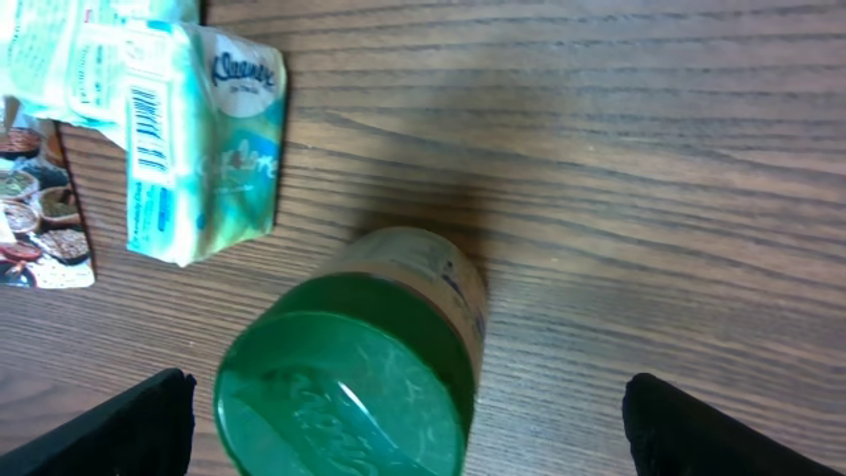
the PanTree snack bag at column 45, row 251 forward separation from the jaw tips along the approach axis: 4 in.
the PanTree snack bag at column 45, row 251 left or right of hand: Left.
